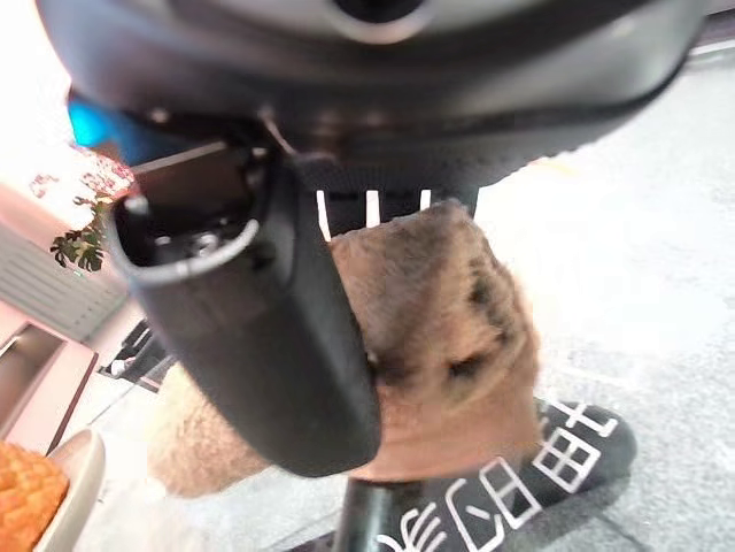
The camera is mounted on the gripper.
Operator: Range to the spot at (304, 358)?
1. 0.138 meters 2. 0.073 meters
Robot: 2. 0.073 meters
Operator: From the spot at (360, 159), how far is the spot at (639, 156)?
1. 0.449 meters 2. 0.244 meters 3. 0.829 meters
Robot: 3. 0.829 meters
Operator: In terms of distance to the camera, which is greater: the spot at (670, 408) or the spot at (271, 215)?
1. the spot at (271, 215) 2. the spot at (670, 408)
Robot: 2. the spot at (670, 408)
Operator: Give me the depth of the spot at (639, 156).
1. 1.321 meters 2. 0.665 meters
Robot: 2. 0.665 meters
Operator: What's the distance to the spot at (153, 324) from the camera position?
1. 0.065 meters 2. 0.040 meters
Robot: 1. 0.065 meters
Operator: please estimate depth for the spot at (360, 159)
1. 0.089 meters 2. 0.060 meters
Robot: 2. 0.060 meters
